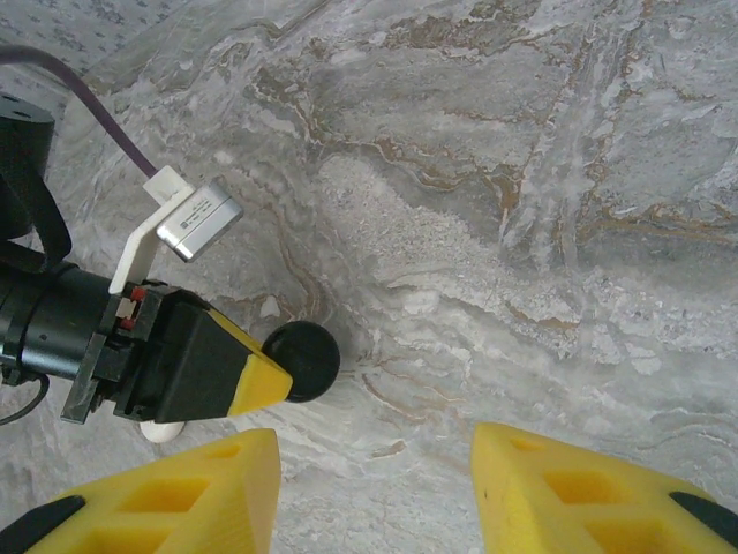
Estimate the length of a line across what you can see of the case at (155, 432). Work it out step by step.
Physical size ≈ 3.2 cm
Edges: (142, 432), (179, 433)
Size in pixels = √((179 - 142)² + (433 - 432)²) = 37 px
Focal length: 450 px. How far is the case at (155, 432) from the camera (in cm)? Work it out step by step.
Distance from the camera = focal length × physical size / size in pixels = 450 × 3.2 / 37 = 38.9 cm
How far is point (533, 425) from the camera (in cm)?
23.2
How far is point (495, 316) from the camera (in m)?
0.257
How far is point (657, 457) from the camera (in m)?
0.200
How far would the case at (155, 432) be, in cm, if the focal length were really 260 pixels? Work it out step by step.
Distance from the camera = focal length × physical size / size in pixels = 260 × 3.2 / 37 = 22.5 cm
